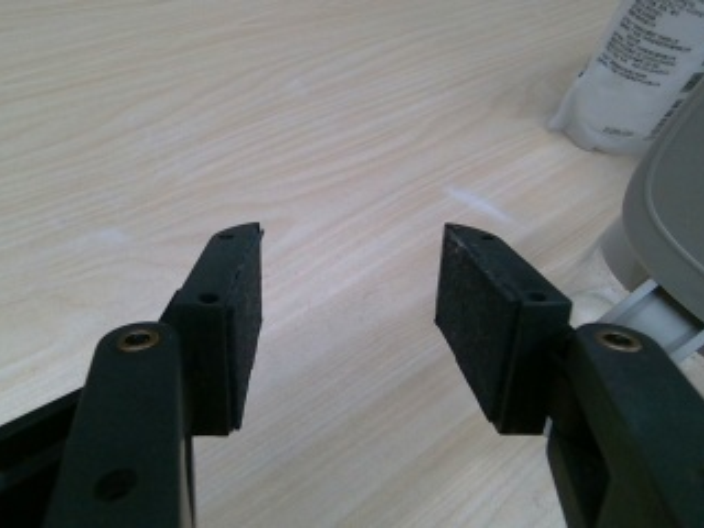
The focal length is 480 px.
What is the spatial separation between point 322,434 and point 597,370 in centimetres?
14.6

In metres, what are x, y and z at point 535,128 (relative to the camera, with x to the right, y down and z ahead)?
(0.132, -0.098, 0.352)

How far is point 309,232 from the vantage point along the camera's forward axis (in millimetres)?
257

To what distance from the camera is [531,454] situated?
0.681 ft

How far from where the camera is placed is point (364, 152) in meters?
0.303

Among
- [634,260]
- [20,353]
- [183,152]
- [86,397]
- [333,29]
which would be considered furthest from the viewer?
[333,29]

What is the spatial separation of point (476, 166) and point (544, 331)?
0.249 metres

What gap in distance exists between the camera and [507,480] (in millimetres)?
200

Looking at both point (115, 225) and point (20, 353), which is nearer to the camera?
point (20, 353)

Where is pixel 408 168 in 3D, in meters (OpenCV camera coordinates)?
(0.035, -0.060, 0.302)

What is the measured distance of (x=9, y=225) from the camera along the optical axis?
0.738 ft

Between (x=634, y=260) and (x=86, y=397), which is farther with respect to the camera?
(x=634, y=260)

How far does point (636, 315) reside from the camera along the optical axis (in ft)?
0.496

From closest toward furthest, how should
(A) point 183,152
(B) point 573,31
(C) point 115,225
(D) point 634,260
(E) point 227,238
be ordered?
(E) point 227,238 → (D) point 634,260 → (C) point 115,225 → (A) point 183,152 → (B) point 573,31

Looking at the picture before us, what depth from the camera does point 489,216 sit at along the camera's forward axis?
28.9cm

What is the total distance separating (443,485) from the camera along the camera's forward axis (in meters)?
0.193

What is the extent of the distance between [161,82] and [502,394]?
308 millimetres

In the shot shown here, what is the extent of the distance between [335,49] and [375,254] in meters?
0.198

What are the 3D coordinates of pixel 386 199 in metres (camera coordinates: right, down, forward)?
(0.020, -0.038, 0.283)

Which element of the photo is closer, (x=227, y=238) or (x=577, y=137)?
(x=227, y=238)

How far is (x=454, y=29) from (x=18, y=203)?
36.5 cm

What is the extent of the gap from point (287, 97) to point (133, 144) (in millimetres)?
107

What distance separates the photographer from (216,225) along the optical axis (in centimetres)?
24.8
